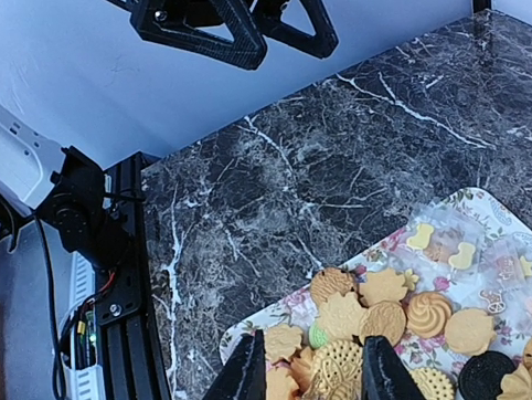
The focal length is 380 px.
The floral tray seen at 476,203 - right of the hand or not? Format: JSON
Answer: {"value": true}
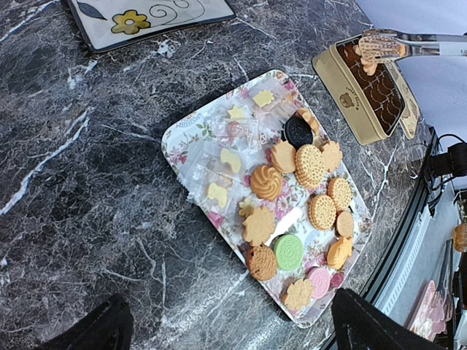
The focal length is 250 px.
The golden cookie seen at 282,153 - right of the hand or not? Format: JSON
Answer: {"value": true}
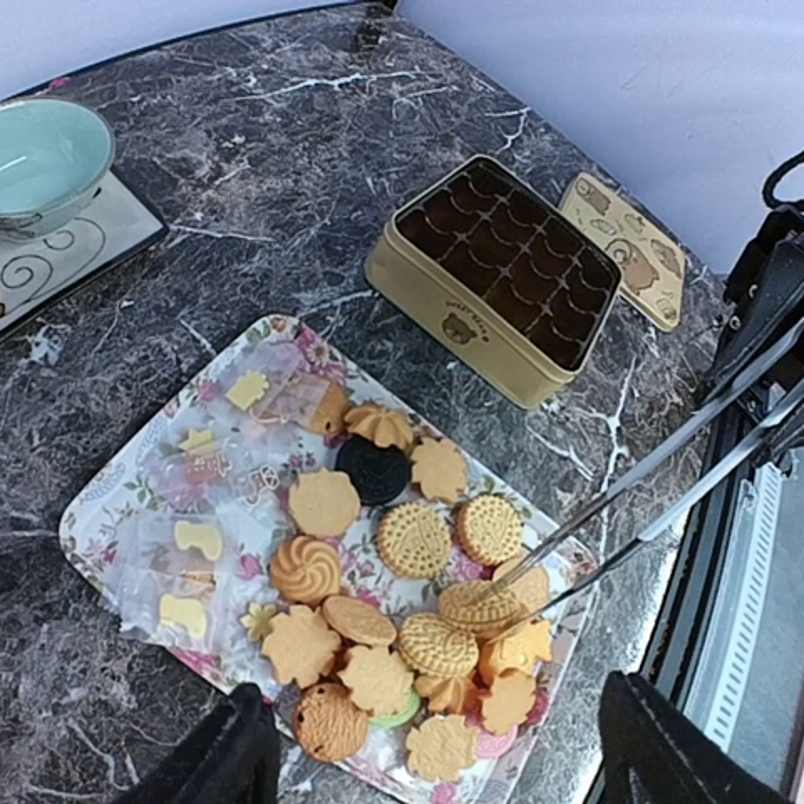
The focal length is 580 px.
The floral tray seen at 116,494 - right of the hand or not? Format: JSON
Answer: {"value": false}
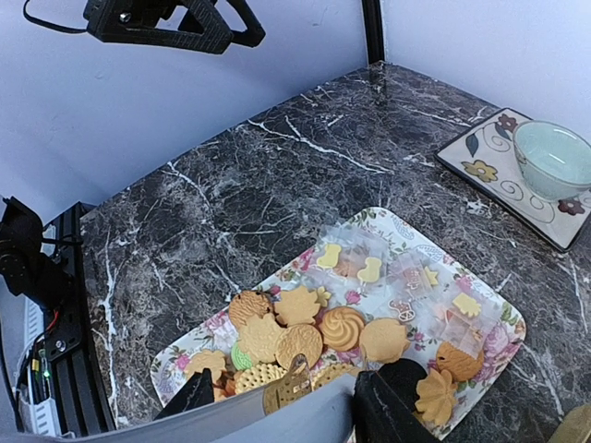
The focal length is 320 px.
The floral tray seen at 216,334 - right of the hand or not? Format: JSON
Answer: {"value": false}
